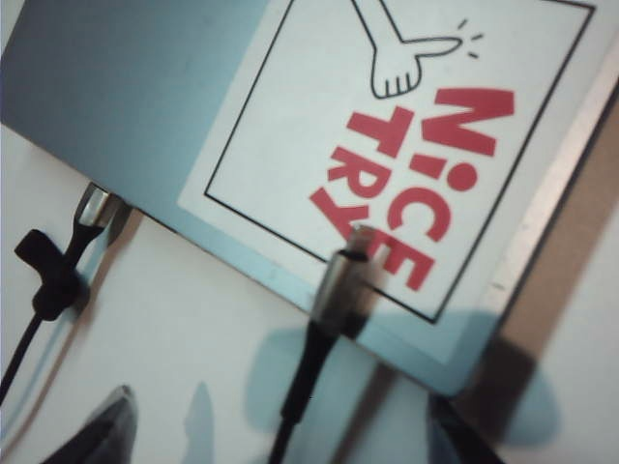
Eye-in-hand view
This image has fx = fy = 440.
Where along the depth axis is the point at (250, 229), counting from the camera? approximately 12.3 cm
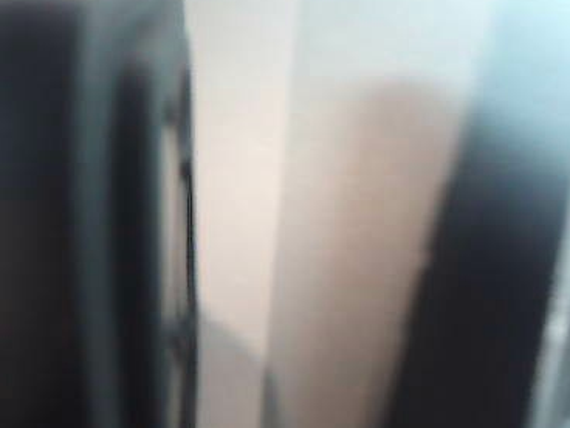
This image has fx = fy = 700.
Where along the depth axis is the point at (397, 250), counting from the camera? approximately 12.8 cm
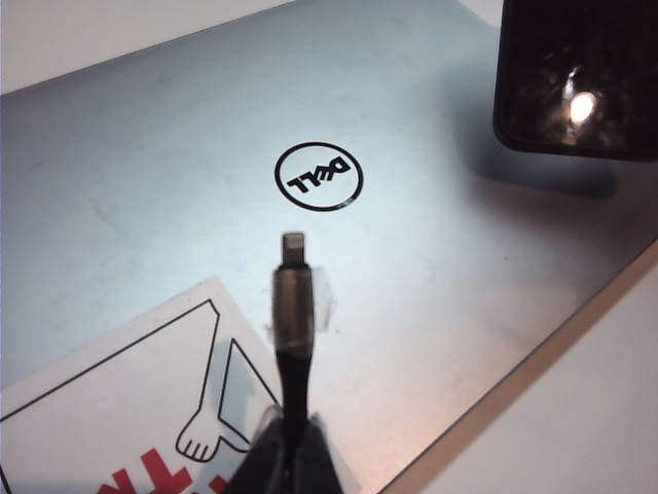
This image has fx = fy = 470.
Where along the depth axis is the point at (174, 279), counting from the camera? approximately 17.6 cm
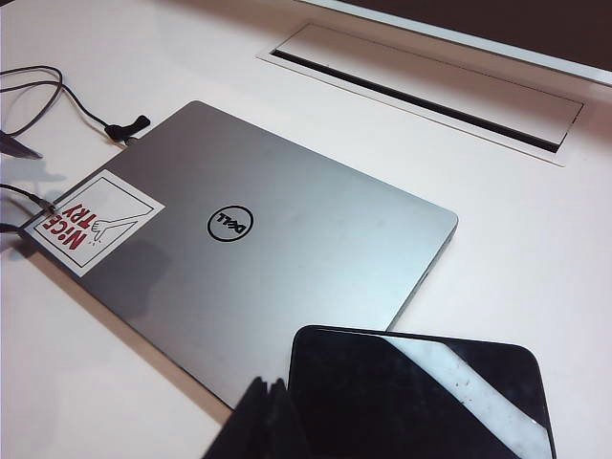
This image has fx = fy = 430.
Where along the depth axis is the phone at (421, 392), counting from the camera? approximately 27.4 cm
